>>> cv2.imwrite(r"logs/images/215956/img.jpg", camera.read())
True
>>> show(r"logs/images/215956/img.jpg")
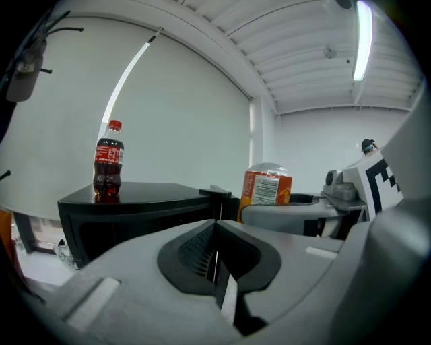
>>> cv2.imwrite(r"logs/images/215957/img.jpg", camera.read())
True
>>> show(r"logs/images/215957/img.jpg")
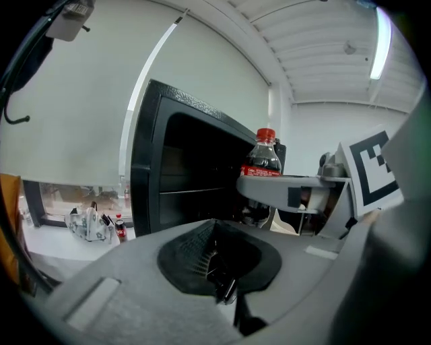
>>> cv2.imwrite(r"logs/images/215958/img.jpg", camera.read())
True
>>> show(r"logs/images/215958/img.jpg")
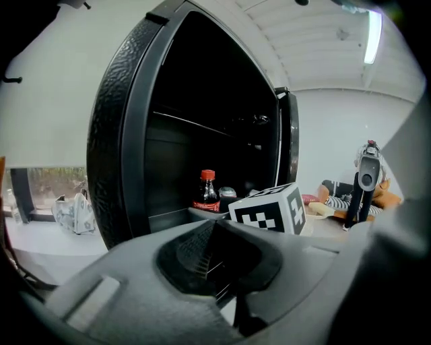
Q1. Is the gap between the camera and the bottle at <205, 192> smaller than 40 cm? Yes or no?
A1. Yes.

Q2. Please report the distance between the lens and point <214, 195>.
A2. 21.1 cm.

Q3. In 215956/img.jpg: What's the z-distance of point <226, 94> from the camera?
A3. 117.5 cm.

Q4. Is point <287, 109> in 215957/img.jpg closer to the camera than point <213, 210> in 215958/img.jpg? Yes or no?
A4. No.

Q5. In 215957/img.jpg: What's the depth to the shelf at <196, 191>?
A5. 27.6 cm.

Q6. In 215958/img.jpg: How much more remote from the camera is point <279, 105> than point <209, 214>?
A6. 9.3 cm.

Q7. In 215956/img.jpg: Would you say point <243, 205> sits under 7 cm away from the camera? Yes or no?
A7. No.

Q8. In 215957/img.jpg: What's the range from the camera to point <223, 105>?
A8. 87.2 cm.

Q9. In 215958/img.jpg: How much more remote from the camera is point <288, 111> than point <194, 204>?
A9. 3.9 cm.

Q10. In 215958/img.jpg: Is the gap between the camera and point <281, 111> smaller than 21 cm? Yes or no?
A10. No.

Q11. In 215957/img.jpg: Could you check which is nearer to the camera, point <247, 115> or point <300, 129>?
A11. Point <247, 115>.

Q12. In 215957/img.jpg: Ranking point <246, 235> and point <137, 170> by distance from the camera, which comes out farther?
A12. Point <137, 170>.

